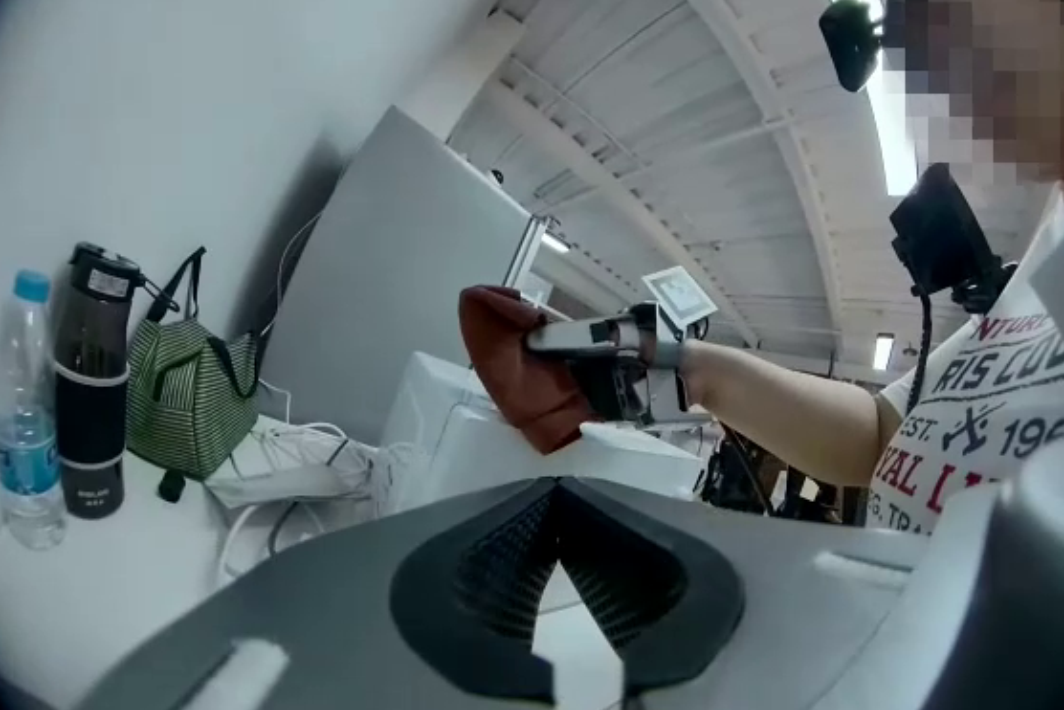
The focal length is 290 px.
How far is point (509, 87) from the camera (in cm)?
178.1
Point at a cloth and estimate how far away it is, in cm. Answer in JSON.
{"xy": [508, 374], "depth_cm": 25.6}
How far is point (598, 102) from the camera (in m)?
1.71
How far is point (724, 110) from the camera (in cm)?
136.3
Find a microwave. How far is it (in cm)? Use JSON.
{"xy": [439, 435], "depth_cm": 23.3}
